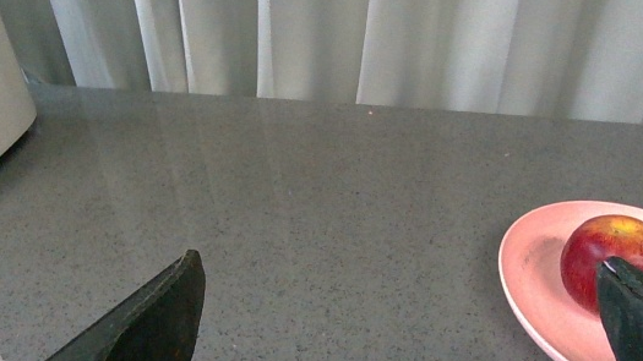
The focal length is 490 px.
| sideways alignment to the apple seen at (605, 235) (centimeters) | 18.7 to the right |
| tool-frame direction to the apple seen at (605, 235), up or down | down |
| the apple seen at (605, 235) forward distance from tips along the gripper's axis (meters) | 0.219 |
